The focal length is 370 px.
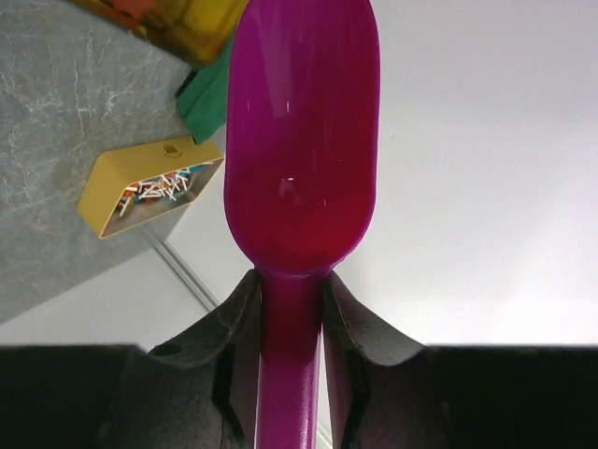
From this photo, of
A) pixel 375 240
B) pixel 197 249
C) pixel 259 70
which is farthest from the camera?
pixel 197 249

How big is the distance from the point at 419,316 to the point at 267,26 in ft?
2.032

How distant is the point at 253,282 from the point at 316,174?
4.2 centimetres

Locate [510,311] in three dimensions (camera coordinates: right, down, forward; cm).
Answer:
(33.3, 13.4, 56.5)

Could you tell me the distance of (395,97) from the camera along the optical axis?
20.94 inches

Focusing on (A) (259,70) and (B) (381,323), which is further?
(A) (259,70)

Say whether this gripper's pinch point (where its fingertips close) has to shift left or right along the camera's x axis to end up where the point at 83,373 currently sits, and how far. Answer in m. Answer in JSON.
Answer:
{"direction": "left", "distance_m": 0.017}

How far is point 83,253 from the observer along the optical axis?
23.64 inches

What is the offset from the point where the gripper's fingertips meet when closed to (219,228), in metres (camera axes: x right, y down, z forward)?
(-0.169, -0.014, 0.649)

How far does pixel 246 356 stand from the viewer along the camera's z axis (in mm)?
86

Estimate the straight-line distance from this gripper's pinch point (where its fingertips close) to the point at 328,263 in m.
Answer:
0.029

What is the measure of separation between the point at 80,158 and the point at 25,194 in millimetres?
65

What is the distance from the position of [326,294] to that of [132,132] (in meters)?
0.395

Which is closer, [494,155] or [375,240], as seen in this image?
[494,155]

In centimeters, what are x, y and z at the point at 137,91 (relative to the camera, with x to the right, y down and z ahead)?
(-16.6, -13.9, 37.7)

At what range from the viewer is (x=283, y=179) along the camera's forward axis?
0.118 m

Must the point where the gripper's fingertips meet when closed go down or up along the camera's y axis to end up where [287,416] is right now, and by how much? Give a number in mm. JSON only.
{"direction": "down", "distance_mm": 50}

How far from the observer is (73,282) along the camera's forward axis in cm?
67.4

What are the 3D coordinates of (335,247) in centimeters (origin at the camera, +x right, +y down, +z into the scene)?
(1.3, 0.7, 12.3)

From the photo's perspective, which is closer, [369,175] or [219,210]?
[369,175]

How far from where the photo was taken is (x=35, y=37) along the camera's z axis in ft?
0.837

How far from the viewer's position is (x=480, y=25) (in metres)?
0.454

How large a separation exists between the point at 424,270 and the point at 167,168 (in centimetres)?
43.0

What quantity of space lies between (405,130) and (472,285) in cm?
26.8

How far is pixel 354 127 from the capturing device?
4.58 inches

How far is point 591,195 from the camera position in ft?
1.517

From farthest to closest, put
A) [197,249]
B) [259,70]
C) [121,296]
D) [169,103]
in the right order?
[197,249] > [121,296] > [169,103] > [259,70]
